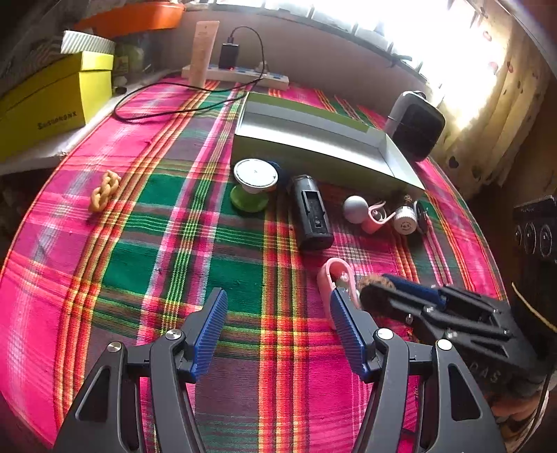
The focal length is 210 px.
> Along the viewing direction, how far away is the spot at pixel 327,122?
1. 0.082 m
2. 0.195 m
3. 0.300 m
4. 0.127 m
3
> What's the camera-distance offset of the spot at pixel 242,292 beyond the spot at pixel 260,359?
1. 0.006 m
2. 0.011 m
3. 0.023 m
4. 0.003 m
3
> Could you estimate how far the spot at pixel 243,125 is from the camera?
1. 1.183 m
2. 0.425 m
3. 0.255 m
4. 0.709 m
3
> Ranking the spot at pixel 383,123 and the spot at pixel 119,134 by distance from the camera, which comes out farther?
1. the spot at pixel 119,134
2. the spot at pixel 383,123
2
> Looking at this photo, what's the depth of the spot at pixel 307,73?
1. 0.236 m
2. 0.111 m
3. 0.503 m
3
> Please determine how far apart the spot at pixel 383,123 and the spot at pixel 260,359 are.
1. 0.322 m
2. 1.305 m
3. 0.648 m
3
